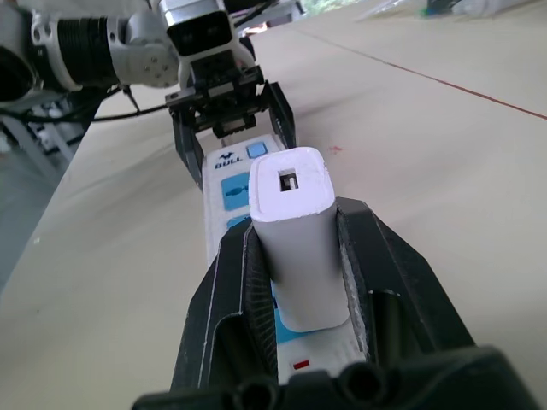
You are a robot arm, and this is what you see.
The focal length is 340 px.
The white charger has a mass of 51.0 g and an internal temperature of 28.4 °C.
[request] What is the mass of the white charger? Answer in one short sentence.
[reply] The white charger has a mass of 51.0 g.
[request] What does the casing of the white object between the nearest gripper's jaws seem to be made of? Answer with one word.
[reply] Plastic
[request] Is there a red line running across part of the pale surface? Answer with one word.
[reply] Yes
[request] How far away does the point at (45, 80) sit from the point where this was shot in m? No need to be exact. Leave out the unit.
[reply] 0.30
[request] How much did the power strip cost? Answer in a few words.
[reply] Can't tell from the photo.
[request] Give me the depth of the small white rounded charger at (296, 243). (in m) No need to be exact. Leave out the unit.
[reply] 0.09
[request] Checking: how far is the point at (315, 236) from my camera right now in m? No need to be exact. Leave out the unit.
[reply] 0.08
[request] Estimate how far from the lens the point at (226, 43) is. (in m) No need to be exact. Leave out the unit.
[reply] 0.23
